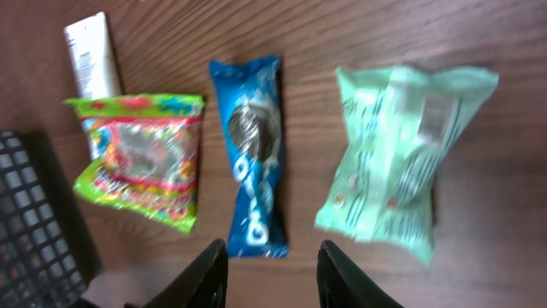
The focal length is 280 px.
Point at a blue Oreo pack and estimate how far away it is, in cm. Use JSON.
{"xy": [245, 82], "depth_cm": 21.2}
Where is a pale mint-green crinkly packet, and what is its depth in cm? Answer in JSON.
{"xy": [411, 108], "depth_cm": 15.3}
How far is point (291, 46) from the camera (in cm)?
21.7
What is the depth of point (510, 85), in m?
0.155
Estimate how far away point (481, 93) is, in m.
0.160
